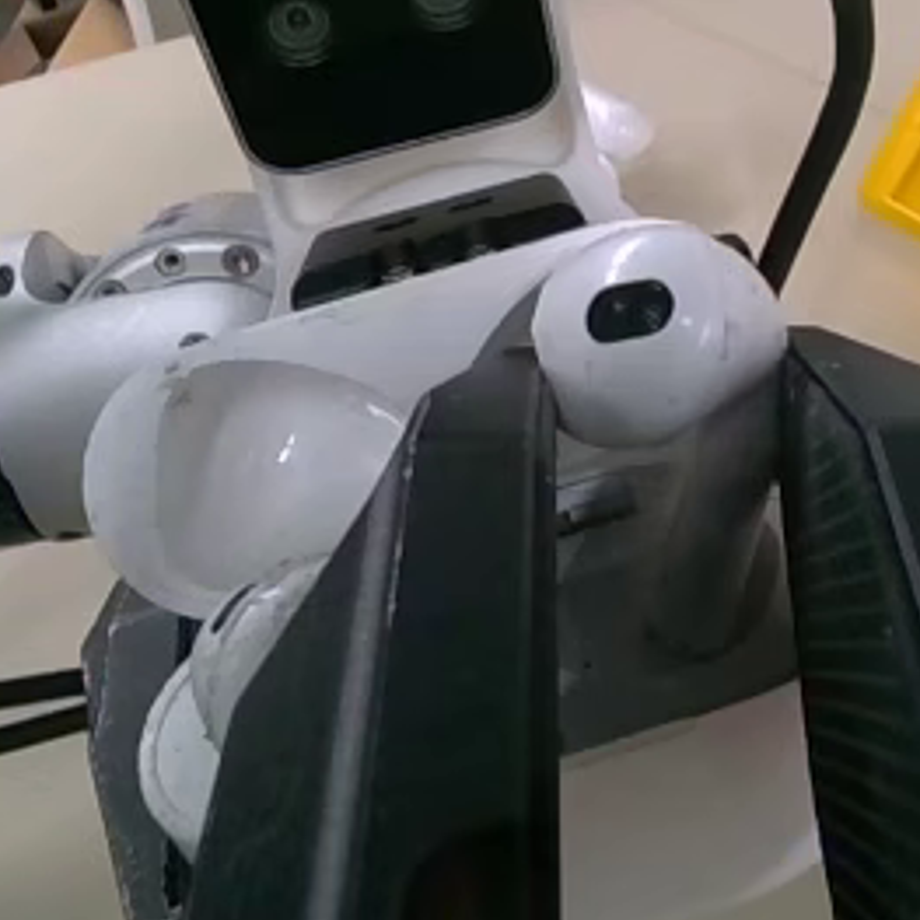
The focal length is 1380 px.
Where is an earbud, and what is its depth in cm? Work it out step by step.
Pixel: (648, 323)
Edge pixels: (606, 239), (697, 421)
Size in the image = sqrt((697 - 606)^2 + (421 - 239)^2) = 203 px
Actual size ≈ 1.4 cm
Distance from the camera = focal length * actual size / size in the image = 1380 * 1.4 / 203 = 9.5 cm
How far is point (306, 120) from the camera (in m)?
0.167
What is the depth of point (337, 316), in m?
0.141
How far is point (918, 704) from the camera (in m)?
0.063
